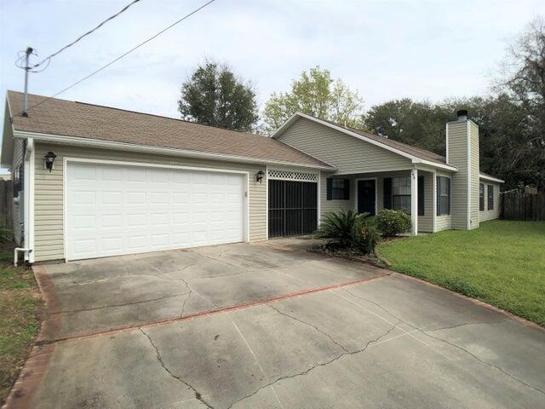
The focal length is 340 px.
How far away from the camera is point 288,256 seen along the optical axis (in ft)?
27.5

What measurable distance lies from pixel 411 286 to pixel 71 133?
753 centimetres

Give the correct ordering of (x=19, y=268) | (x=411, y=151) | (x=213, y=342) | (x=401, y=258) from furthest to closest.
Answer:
(x=411, y=151)
(x=401, y=258)
(x=19, y=268)
(x=213, y=342)

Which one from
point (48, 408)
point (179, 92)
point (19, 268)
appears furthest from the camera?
point (179, 92)

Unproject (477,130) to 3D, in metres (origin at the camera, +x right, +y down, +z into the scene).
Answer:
(9.07, -3.26, 15.21)

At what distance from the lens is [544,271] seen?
274 inches

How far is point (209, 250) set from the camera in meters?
9.09

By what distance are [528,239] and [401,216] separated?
167 inches

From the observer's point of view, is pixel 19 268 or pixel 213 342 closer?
pixel 213 342

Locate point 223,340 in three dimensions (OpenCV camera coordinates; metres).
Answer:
(-0.54, 1.51, 3.81)

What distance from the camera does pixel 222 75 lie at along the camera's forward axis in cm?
2850

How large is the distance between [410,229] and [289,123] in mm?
6905

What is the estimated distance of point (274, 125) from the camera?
109 ft

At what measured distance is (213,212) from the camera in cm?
985

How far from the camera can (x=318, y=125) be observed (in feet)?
47.6

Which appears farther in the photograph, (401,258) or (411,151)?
(411,151)

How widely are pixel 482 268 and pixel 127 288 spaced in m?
6.96

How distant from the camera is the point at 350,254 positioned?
8.52m

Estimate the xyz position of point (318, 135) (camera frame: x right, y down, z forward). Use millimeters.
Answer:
(1945, -2874, 14391)

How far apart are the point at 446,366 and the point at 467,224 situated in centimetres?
1202

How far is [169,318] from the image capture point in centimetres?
435

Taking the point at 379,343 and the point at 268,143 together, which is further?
the point at 268,143

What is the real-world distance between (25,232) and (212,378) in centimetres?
593
